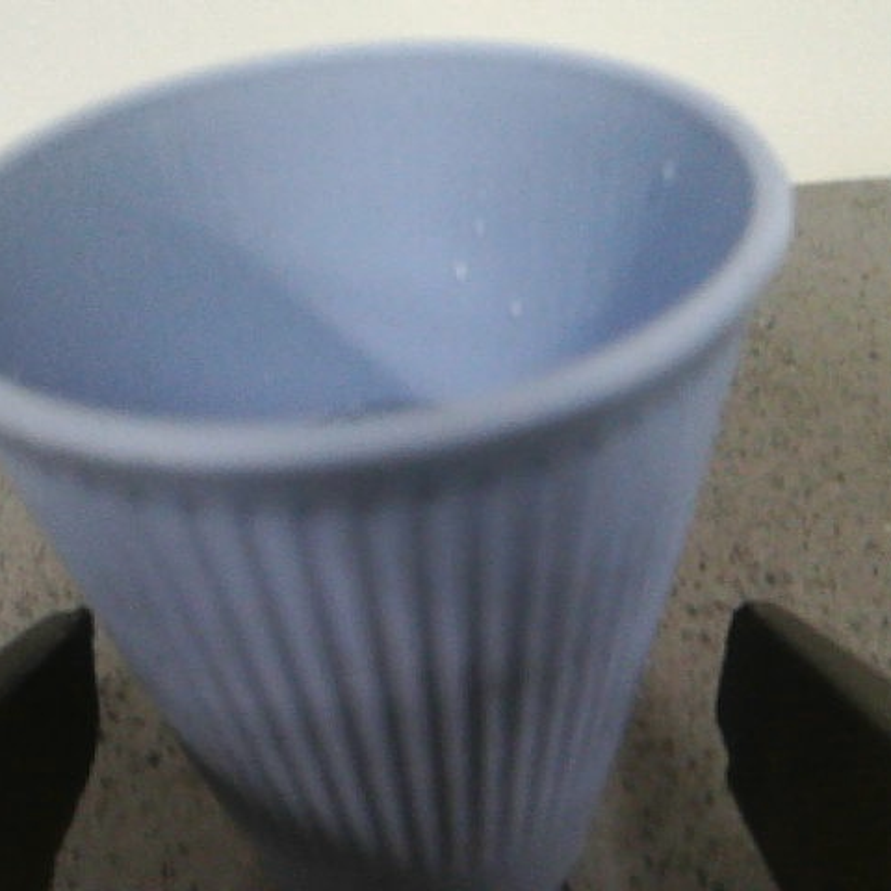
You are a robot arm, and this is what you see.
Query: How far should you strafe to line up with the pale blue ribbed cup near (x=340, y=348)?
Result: Left: 1.1 cm.
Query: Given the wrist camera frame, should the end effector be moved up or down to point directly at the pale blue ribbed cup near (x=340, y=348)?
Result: Up.
